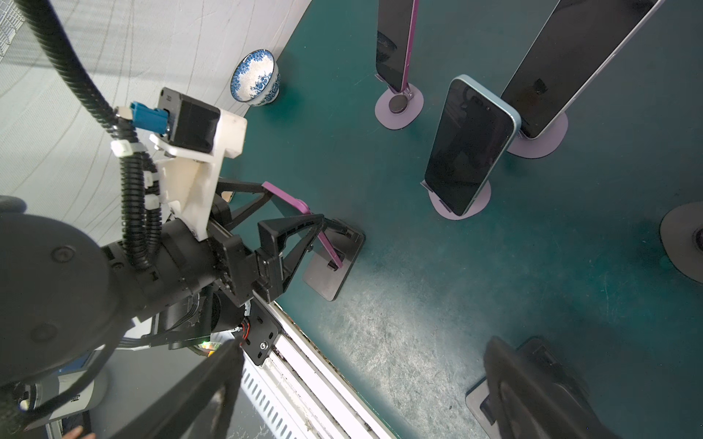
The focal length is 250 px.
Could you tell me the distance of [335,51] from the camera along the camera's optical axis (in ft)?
1.77

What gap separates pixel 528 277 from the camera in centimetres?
31.1

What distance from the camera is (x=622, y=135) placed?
31.0 centimetres

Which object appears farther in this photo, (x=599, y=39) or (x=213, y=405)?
(x=599, y=39)

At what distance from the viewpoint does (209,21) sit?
1.604ft

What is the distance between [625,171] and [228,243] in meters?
0.45

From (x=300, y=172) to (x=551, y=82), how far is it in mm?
398

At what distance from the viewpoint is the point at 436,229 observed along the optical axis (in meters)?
0.37

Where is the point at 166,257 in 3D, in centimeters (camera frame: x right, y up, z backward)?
(-13.9, -2.9, -17.7)

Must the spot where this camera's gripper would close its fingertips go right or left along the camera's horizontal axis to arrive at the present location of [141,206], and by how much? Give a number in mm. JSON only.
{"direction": "left", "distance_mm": 132}

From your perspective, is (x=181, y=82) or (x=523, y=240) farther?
(x=181, y=82)

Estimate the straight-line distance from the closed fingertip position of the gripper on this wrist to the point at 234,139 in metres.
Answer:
0.16

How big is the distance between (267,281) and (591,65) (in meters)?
0.34

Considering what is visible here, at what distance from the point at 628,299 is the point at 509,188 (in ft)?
0.55

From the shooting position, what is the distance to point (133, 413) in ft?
1.60

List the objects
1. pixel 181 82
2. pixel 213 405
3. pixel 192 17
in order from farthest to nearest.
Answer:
pixel 181 82
pixel 192 17
pixel 213 405

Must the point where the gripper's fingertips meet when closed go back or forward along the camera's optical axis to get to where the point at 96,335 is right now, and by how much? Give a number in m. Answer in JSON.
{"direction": "forward", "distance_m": 0.049}

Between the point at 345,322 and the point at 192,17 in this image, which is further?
the point at 192,17

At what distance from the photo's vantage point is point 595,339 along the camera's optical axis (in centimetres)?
27.4

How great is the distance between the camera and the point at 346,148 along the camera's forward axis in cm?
46.4

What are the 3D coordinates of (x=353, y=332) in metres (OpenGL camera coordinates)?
(-0.010, -0.169, -0.376)

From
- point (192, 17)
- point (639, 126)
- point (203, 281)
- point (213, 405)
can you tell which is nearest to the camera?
point (213, 405)

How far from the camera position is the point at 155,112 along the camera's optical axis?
150mm

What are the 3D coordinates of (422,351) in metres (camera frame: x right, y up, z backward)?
(0.085, -0.174, -0.335)

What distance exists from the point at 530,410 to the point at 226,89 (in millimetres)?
688

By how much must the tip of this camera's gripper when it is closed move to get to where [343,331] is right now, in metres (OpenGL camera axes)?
(-0.025, -0.120, -0.286)

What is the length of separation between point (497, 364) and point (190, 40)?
659 mm
